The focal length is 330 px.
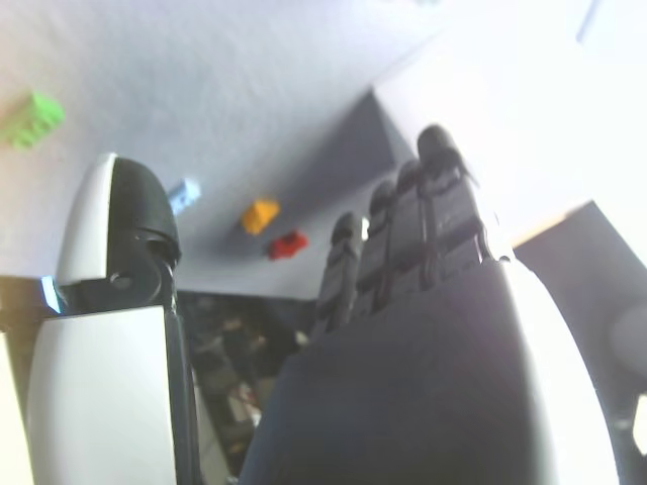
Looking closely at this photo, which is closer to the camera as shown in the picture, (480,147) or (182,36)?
(182,36)

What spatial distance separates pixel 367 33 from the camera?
0.787 feet

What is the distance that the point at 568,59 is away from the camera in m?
0.246

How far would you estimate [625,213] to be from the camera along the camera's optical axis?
1.635ft

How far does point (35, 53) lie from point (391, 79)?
0.769 feet

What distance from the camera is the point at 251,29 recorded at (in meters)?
0.198

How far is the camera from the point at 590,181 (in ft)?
0.751

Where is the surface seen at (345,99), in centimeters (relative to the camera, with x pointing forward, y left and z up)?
(29.1, 0.1, 13.8)

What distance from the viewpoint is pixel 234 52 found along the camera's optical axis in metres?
0.206

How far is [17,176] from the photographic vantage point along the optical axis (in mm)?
206

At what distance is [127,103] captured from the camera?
0.202 m

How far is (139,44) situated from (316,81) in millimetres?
122

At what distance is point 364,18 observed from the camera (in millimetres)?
228

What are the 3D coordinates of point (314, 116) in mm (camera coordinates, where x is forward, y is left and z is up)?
(291, 27, 123)

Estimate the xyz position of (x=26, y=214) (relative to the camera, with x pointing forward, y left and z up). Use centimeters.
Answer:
(23.6, 23.1, 3.1)

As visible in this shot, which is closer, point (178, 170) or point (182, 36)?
point (182, 36)

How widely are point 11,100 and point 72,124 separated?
0.030 metres

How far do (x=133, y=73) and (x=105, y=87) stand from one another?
0.018 meters

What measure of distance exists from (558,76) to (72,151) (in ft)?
1.127

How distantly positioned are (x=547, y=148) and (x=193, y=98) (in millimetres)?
249
